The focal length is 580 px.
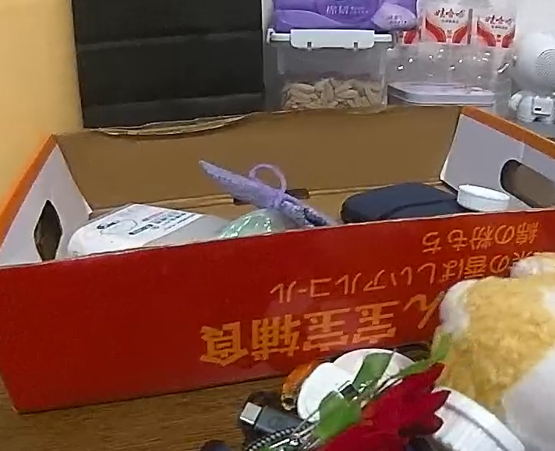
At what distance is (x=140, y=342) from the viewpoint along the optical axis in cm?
22.1

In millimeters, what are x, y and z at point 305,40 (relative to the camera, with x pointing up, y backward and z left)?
(171, -517, -23)

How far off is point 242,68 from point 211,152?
5.87 inches

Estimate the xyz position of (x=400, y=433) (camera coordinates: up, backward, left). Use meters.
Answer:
(-0.050, -0.132, -0.030)

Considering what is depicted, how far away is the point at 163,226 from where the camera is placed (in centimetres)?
29.1

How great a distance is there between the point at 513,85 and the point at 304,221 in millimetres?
566

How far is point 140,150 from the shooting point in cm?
41.5

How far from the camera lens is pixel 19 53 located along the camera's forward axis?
0.382 meters

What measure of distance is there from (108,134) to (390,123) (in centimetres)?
21.3

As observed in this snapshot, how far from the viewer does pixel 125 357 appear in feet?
0.730

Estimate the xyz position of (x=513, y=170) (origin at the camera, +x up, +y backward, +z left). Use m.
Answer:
(0.042, -0.385, -0.164)

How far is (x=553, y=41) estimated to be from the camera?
64.4cm

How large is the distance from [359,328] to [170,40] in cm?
38.3

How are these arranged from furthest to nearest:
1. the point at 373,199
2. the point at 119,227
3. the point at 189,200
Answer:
the point at 189,200, the point at 373,199, the point at 119,227

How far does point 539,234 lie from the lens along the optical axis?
0.242 m

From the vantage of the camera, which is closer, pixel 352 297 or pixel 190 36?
pixel 352 297

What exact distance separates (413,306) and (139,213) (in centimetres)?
15.8

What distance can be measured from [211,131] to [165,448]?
264mm

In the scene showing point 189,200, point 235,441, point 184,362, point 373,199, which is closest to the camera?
point 235,441

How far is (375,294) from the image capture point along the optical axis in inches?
9.26

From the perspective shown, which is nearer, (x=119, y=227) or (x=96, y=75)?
(x=119, y=227)

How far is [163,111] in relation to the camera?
21.54 inches
